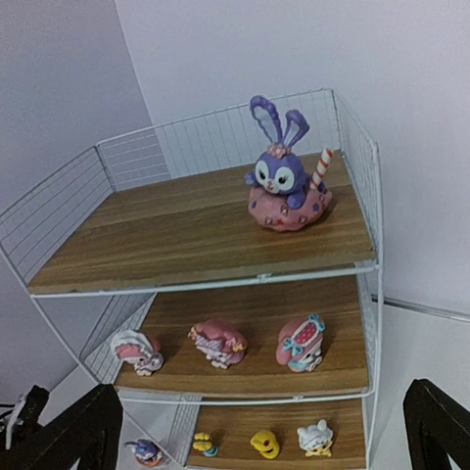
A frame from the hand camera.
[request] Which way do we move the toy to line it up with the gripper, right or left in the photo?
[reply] Left
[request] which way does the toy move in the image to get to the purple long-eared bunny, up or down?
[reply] Up
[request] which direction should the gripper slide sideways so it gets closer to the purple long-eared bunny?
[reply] Right
